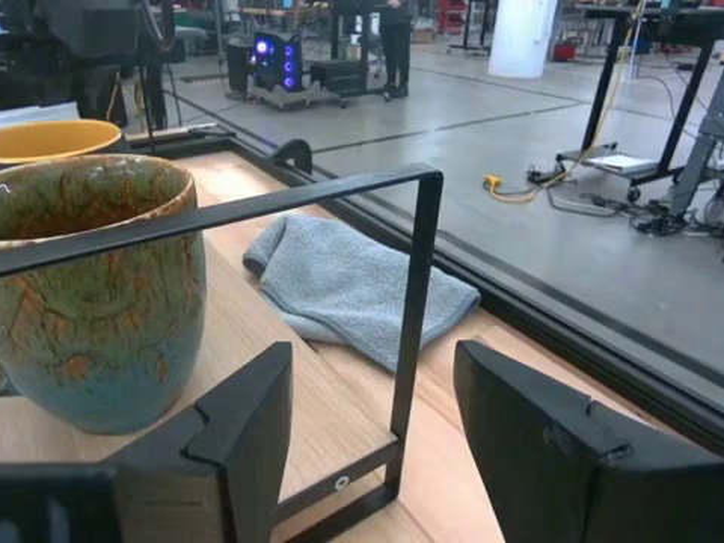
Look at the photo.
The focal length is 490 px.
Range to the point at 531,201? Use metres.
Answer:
Measured from the camera, the point at 531,201 is 3.07 m away.
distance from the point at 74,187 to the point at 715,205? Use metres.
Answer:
The direct distance between the point at 74,187 and the point at 715,205 works out to 3.33 m.
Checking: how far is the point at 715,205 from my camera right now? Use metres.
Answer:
The distance between the lens and the point at 715,205 is 2.81 m.
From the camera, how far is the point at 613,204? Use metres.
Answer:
Measured from the camera, the point at 613,204 is 3.01 m away.
